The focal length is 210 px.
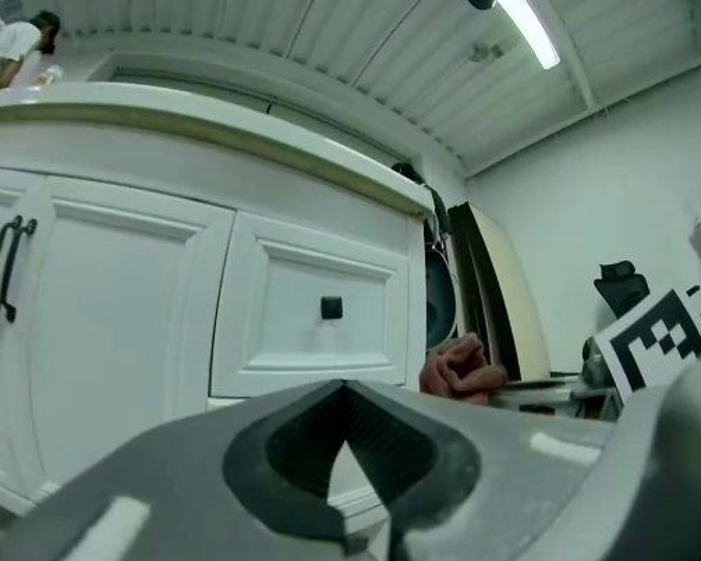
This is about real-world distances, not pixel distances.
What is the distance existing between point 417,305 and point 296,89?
7.448 ft

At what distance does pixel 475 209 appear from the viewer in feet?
6.101

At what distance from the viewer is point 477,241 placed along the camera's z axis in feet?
5.667

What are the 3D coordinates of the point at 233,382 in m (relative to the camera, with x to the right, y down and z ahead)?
(-0.134, 0.119, 0.210)

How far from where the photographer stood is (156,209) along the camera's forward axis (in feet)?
0.608

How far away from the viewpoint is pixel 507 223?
2.146m

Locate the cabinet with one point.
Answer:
[102,323]

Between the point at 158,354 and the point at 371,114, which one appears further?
the point at 371,114

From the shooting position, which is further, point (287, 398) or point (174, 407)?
point (174, 407)

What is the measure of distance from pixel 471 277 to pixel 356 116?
1.939 metres

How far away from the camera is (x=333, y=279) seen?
305mm

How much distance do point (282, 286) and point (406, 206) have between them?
0.915ft

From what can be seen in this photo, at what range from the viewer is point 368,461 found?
8.5cm

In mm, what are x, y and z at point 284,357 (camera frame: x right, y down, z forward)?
(-82, 98, 251)

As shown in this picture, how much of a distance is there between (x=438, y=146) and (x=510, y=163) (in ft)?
3.146

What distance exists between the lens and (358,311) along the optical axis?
1.046ft

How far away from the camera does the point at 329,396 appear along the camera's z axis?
9.4cm

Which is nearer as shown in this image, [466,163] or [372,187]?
[372,187]
